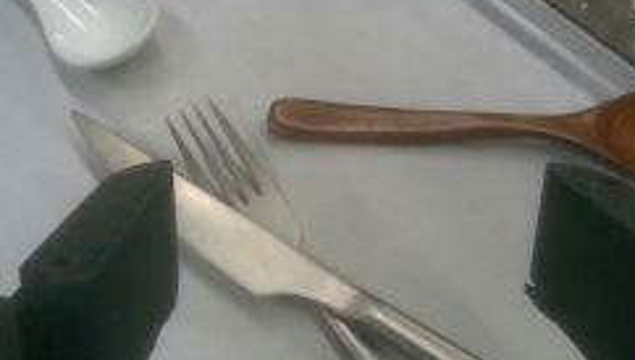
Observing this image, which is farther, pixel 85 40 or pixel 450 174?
pixel 85 40

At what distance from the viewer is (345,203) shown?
0.675 feet

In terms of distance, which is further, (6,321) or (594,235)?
(594,235)

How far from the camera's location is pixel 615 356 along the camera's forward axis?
0.082 m

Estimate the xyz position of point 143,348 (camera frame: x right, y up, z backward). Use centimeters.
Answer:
(-2.5, -2.4, -8.3)

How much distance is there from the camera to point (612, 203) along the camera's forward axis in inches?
3.35

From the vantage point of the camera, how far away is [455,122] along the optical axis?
0.209 m

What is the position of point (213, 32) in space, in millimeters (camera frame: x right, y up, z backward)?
(-45, 63, -241)

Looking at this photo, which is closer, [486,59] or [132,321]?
[132,321]

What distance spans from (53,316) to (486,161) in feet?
0.574

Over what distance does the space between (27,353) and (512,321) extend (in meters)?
0.156

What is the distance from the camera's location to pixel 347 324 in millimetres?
181

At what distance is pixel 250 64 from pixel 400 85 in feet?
0.202

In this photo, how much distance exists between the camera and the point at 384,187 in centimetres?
20.8

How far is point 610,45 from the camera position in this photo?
229 millimetres

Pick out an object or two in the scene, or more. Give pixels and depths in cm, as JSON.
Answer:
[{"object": "knife", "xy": [274, 264], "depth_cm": 18.5}, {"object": "wooden spoon", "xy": [536, 130], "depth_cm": 20.5}, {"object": "white spoon", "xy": [77, 6], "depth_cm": 23.8}]

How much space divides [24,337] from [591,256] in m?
0.078

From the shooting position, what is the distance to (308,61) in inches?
9.21
